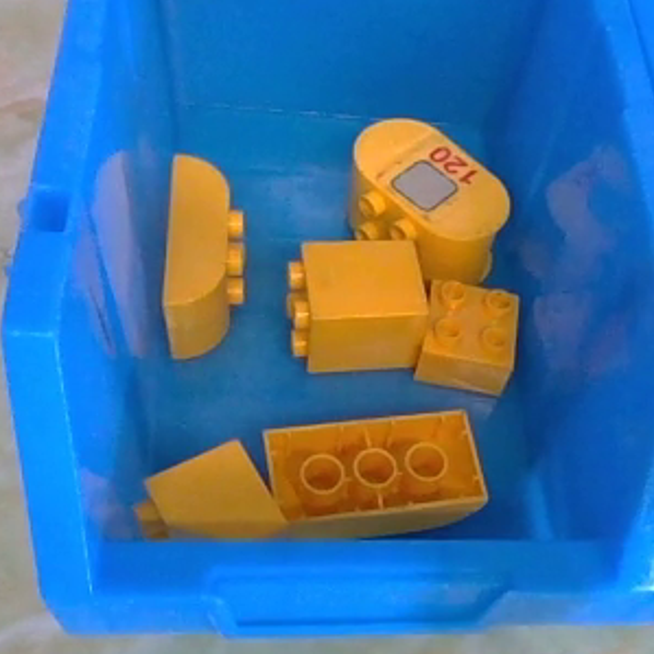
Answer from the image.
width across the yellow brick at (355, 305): 4.5 cm
